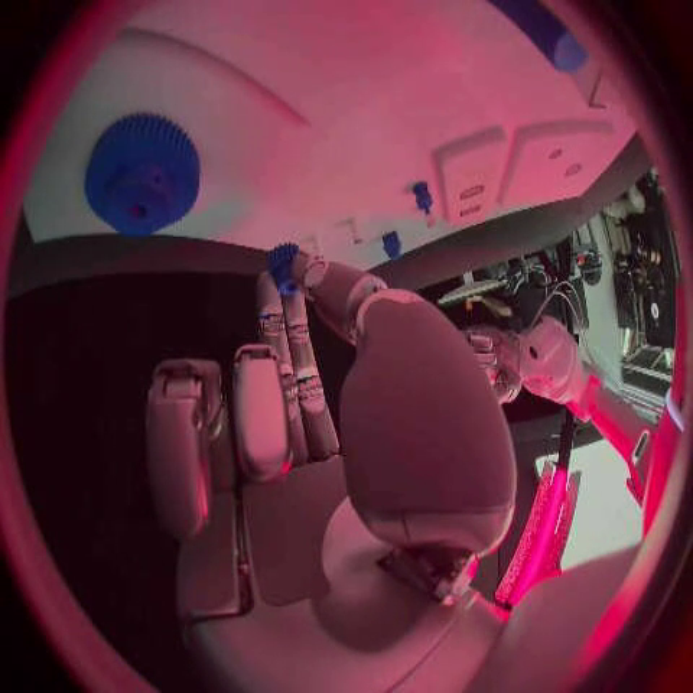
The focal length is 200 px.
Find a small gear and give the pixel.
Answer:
[282, 263]

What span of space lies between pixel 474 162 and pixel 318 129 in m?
0.114

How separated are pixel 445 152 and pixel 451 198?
54 mm

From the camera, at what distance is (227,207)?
107 mm

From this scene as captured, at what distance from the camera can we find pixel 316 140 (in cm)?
8.3

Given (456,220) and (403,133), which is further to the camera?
(456,220)

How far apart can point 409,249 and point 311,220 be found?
171 mm

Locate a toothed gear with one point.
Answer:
[142,173]

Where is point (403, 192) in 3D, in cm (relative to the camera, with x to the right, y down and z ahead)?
(5.3, -10.4, 14.2)

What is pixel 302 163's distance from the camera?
9.6 cm

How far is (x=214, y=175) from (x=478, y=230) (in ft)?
1.096

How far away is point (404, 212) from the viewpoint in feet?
0.568

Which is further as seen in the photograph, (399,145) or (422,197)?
(422,197)

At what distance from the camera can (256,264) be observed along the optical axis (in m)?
0.205

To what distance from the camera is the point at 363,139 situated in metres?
0.087

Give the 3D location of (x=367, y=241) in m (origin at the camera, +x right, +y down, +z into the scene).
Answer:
(0.031, -0.100, 0.219)

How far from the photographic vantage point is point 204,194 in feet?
0.288

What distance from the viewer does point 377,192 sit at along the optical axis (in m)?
0.138

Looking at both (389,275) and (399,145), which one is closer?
(399,145)
